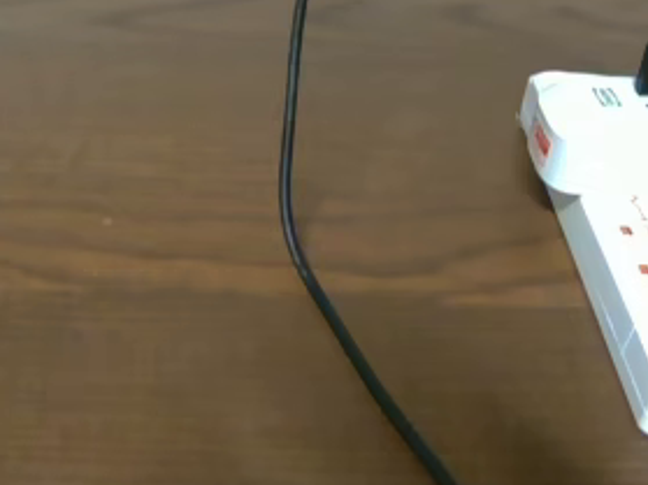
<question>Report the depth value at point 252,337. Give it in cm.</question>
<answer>28.1</answer>
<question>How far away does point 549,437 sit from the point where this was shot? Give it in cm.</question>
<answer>25.0</answer>
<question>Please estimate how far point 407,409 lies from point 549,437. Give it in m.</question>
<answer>0.047</answer>
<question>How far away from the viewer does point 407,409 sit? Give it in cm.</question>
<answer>25.8</answer>
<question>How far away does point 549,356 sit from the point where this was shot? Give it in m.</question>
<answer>0.276</answer>
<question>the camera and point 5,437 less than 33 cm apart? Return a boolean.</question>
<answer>true</answer>
